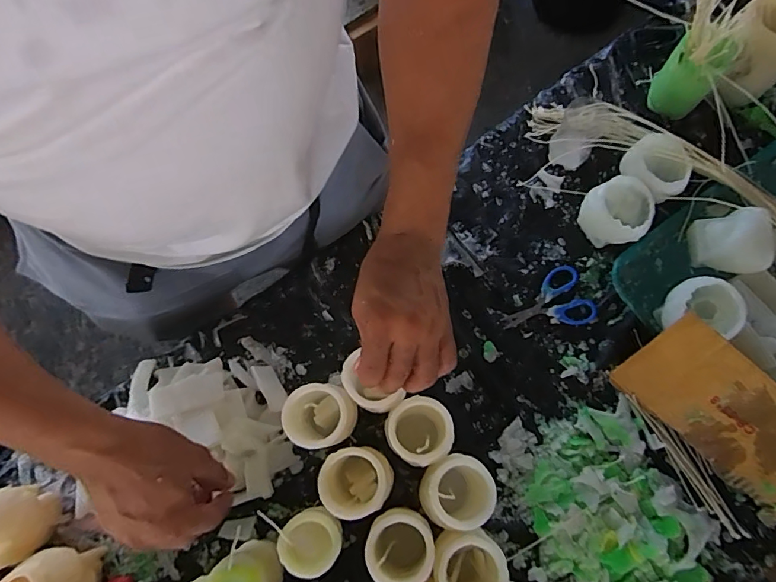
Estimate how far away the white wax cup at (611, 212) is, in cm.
57.7
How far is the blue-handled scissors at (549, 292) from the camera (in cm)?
58.1
